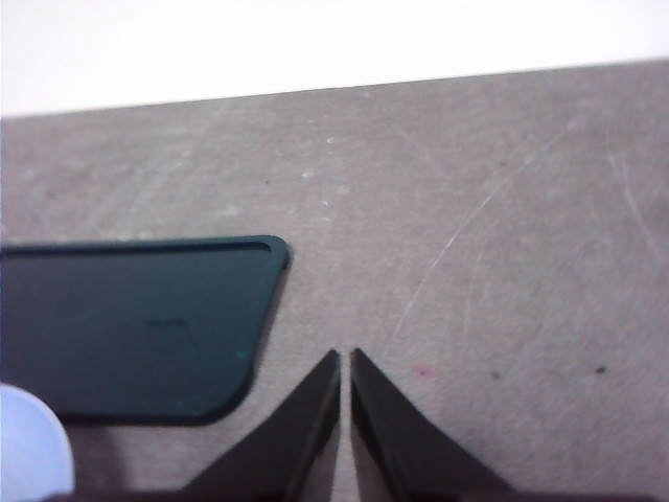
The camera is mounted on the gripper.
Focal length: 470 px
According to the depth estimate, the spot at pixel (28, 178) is 53.0 cm from the camera.
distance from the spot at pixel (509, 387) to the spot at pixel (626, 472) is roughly 5.9 cm
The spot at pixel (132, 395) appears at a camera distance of 25.5 cm.
